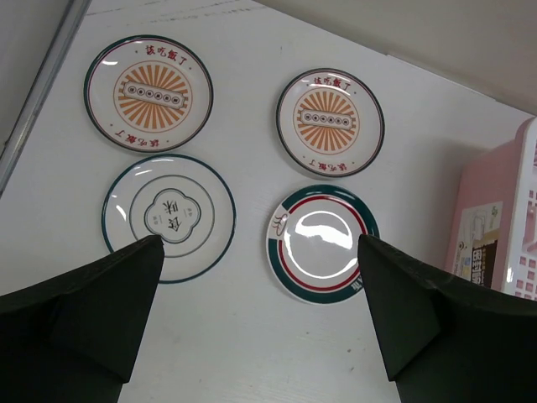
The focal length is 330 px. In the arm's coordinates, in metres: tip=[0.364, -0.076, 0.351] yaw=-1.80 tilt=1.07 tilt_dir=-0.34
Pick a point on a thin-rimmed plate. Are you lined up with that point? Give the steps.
Thin-rimmed plate: at (170, 196)
Spot straight below the gripper: (224, 256)
Gap right in the image ≈ -0.076 m
Gap up in the image ≈ 0.085 m
Image right, in the arm's axes = (cos(yaw), sin(yaw)) = (cos(-1.80), sin(-1.80)) = (-0.227, -0.974)
Image up, in the arm's axes = (-sin(yaw), cos(yaw)) = (0.974, -0.227)
Move = gap right · image right + gap up · image up = -0.076 · (-0.227, -0.974) + 0.085 · (0.974, -0.227) = (0.100, 0.055) m
Goal = tip + move = (0.364, -0.076) + (0.100, 0.055) = (0.464, -0.021) m
Length of the move = √(0.100² + 0.055²) = 0.114 m
Lined up (within 0.02 m)? 0.114 ≥ 0.02, so no
